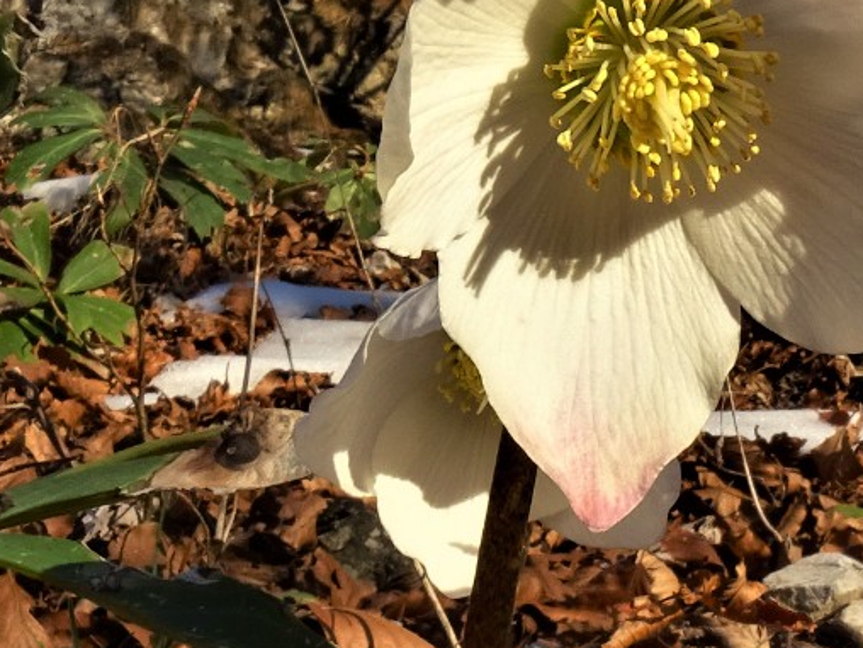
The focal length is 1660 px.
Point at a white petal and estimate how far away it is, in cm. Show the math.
Position in the image: (586, 329)
Edges: (518, 162), (648, 490)
Apparent span = √((648 - 518)² + (490 - 162)²) = 353 px
True span ≈ 4.1 cm
Distance from the camera = focal length · true span / apparent span = 1660 · 4.1 / 353 = 19.3 cm
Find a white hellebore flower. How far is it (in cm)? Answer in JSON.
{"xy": [685, 111], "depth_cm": 19.7}
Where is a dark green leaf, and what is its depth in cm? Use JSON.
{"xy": [221, 623], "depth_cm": 19.1}
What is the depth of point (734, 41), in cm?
20.7
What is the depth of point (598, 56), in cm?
20.4
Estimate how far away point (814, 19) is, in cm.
19.9
